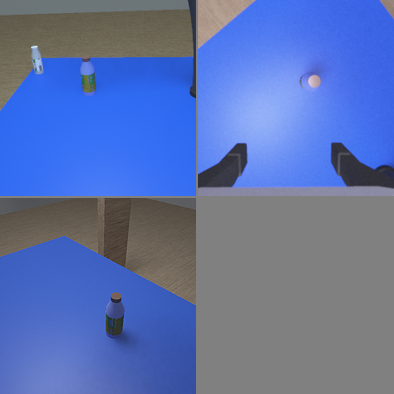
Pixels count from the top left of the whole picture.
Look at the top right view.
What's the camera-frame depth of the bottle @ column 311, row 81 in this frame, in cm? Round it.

about 37cm

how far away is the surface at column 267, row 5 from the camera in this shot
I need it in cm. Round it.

about 49cm

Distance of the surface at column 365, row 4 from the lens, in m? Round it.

about 0.51m

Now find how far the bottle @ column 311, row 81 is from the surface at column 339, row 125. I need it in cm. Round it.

about 24cm

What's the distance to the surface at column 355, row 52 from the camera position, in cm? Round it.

about 52cm

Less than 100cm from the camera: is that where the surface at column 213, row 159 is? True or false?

true

